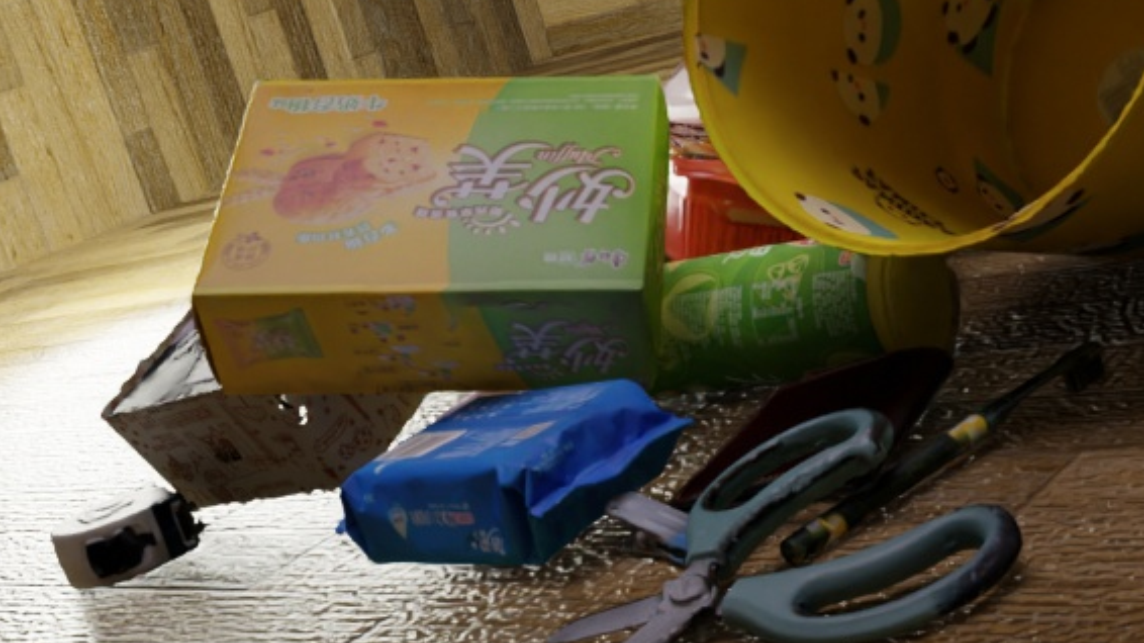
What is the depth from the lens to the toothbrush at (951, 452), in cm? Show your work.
Edges: (779, 556), (1104, 352)
Physical span across the line of sight ≈ 15.1 cm
Span in pixels = √((1104 − 779)² + (556 − 352)²) = 384 px
Focal length ≈ 1850 px
Distance from the camera = focal length × physical span ÷ span in pixels = 1850 × 15.1 ÷ 384 = 72.7 cm
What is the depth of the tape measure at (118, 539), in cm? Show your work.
Edges: (59, 564), (195, 510)
Physical span across the line of sight ≈ 7.5 cm
Span in pixels = √((195 − 59)² + (564 − 510)²) = 146 px
Distance from the camera = focal length × physical span ÷ span in pixels = 1850 × 7.5 ÷ 146 = 95.0 cm
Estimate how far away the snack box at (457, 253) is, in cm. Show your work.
Edges: (207, 241), (662, 235)
Physical span across the line of sight ≈ 21.9 cm
Span in pixels = √((662 − 207)² + (241 − 235)²) = 455 px
Distance from the camera = focal length × physical span ÷ span in pixels = 1850 × 21.9 ÷ 455 = 89.0 cm
